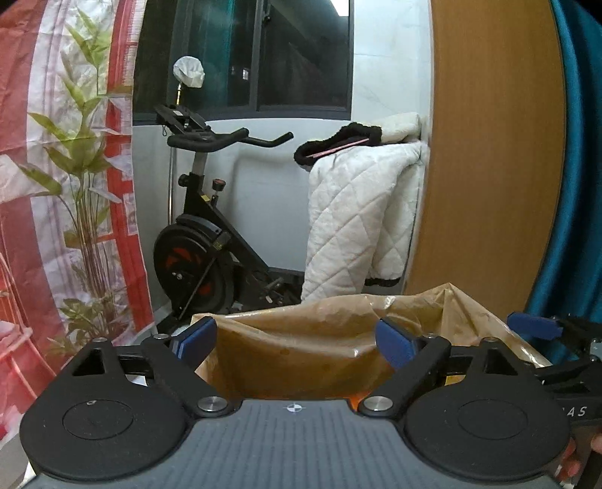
The estimated depth of the translucent brown plastic bag at (301,339) from the camera is 279 millimetres.
The distance of pixel (78,366) from the exercise bike at (203,226) is about 1079 millimetres.
The z-distance from the camera to the printed red-and-white backdrop at (68,169) is 576 millimetres.
The camera is separated from the wooden panel at (489,151) by 434 millimetres.
The white quilted blanket at (358,218) lies at roughly 691 millimetres from the camera.
Looking at the exercise bike at (203,226) and pixel (383,192), what sits nearer the lens is pixel (383,192).
Looking through the camera, pixel (353,87) is about 1014 millimetres away.
Seen from the camera, of pixel (379,240) and pixel (169,59) the further one is pixel (169,59).
